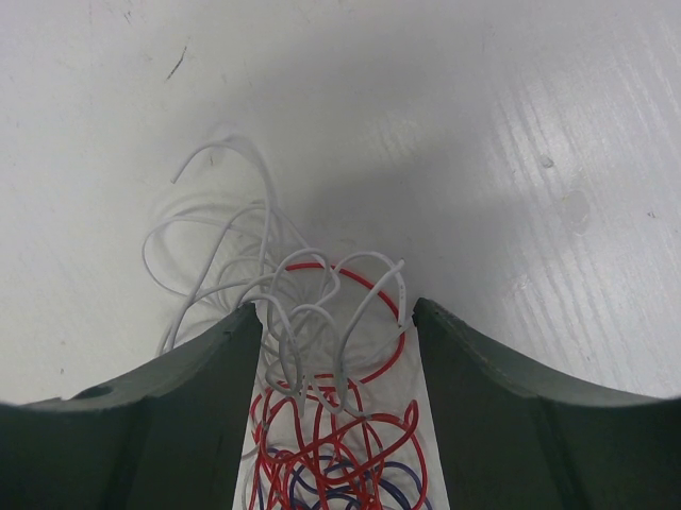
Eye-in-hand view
> Tell me the distance from the viewpoint to point column 620, row 485. In m, please. Use a full sentence.
In this image, the depth of point column 620, row 485 is roughly 0.047 m.
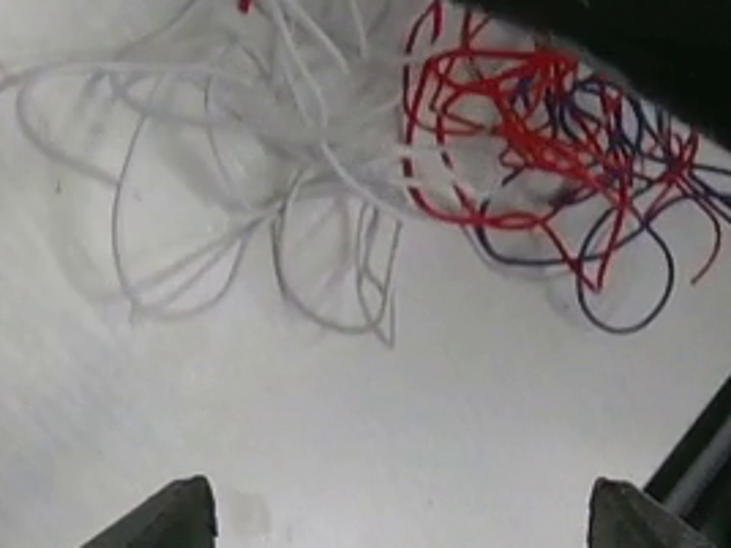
> Tell me the distance from the viewpoint to point column 514, row 492. In m, please. Use a full sentence.
In this image, the depth of point column 514, row 492 is roughly 0.322 m.
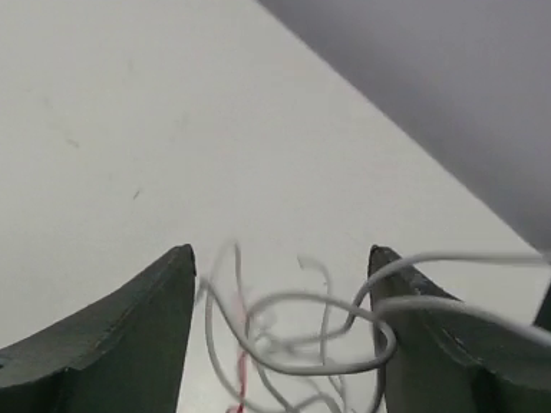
> Tell me the distance from the viewpoint to point column 518, row 125. In m, please. Use a full sentence.
In this image, the depth of point column 518, row 125 is roughly 0.592 m.
